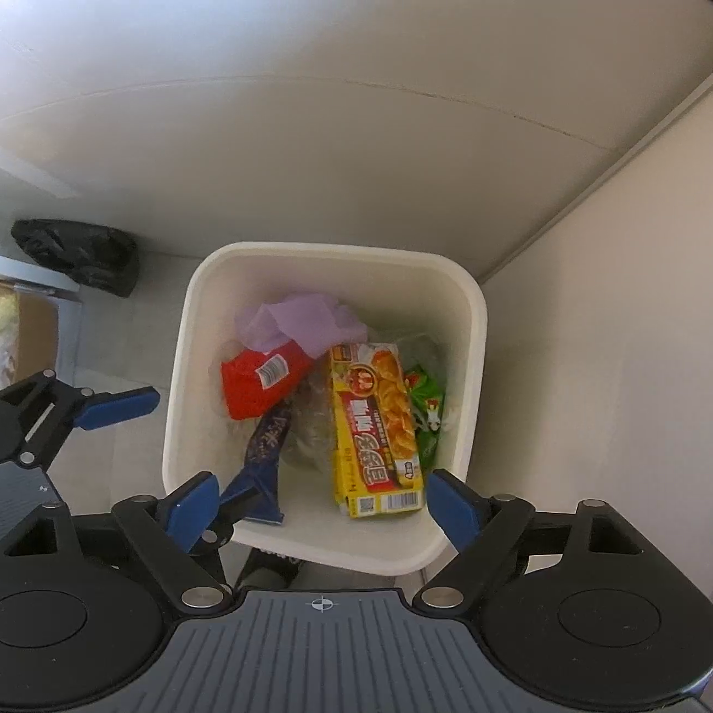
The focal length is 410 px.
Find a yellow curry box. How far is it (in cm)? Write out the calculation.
Position in the image: (374, 433)
Edges: (365, 343), (381, 515)
Apparent size = sqrt((381 - 365)^2 + (515 - 343)^2) = 173 px
Actual size: about 15.7 cm
Distance = focal length * actual size / apparent size = 410 * 15.7 / 173 = 37.2 cm
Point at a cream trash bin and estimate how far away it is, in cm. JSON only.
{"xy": [474, 306], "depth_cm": 25.8}
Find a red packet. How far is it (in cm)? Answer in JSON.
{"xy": [260, 380], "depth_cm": 34.3}
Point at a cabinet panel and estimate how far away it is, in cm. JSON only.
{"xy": [624, 328], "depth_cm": 16.6}
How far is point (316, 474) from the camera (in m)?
0.411
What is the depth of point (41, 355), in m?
0.677
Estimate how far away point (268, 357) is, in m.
0.351
